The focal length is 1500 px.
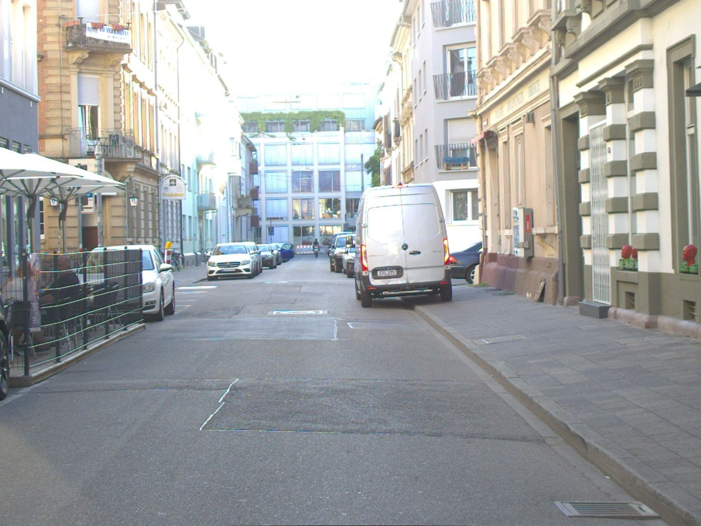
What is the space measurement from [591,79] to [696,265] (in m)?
7.72

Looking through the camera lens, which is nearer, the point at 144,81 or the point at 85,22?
the point at 85,22

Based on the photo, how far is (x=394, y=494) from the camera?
953cm

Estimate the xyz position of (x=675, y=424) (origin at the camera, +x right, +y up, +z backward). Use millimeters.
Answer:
(2623, -1296, -12138)

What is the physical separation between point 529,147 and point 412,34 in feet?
128

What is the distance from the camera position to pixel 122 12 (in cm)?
5551

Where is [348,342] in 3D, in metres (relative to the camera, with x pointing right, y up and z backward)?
(-0.03, -1.20, -22.75)

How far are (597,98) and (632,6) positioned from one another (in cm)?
282

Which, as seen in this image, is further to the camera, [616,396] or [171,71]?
[171,71]

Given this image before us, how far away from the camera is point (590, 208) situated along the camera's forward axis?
1063 inches

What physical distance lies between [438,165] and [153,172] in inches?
461

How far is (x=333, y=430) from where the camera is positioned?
1264 centimetres

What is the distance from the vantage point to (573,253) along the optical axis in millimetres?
27321

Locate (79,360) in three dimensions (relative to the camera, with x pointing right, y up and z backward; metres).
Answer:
(-3.32, -1.19, -18.39)

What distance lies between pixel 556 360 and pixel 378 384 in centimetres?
267

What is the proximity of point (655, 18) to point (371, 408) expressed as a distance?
8.12m

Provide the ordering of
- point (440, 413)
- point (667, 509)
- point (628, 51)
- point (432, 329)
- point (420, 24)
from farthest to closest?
point (420, 24)
point (432, 329)
point (628, 51)
point (440, 413)
point (667, 509)

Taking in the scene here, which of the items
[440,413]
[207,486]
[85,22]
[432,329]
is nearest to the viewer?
[207,486]

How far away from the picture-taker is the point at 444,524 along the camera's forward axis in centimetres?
853

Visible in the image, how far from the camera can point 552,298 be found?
29.4 m

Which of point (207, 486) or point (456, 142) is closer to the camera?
point (207, 486)

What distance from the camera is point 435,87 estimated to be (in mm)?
64604

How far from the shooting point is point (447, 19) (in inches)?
2203
